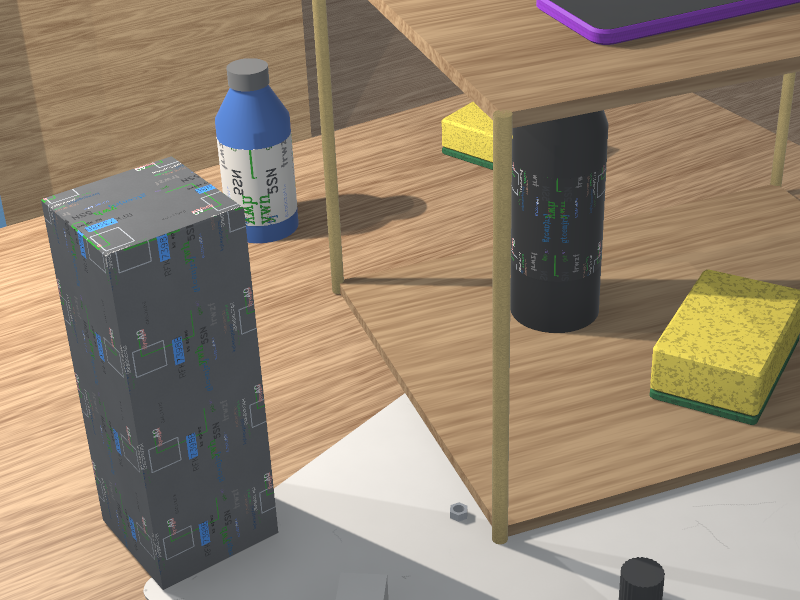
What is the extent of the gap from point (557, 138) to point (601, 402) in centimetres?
16.4

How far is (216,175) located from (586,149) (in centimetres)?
40.1

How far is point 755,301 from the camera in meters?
0.88

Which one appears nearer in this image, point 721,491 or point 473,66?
point 473,66

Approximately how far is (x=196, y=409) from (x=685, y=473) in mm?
286

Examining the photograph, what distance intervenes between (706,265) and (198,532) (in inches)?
17.14

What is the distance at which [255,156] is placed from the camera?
1020mm

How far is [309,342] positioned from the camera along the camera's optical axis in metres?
0.94

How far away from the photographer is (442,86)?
283.4 centimetres

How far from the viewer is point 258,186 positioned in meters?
1.03

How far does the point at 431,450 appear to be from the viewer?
0.84 metres

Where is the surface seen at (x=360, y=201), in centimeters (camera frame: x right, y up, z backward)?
(-3.1, 7.8, -111.1)

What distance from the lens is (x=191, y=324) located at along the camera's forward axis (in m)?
0.68

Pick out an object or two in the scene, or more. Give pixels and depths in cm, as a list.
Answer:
- nut (458, 511): 79.1 cm
- box (166, 364): 68.2 cm

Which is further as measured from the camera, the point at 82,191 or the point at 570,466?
the point at 570,466

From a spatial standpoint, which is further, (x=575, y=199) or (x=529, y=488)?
(x=575, y=199)

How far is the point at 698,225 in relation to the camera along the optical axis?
1.04 meters

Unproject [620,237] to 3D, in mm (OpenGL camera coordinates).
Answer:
(162, 46, -1030)
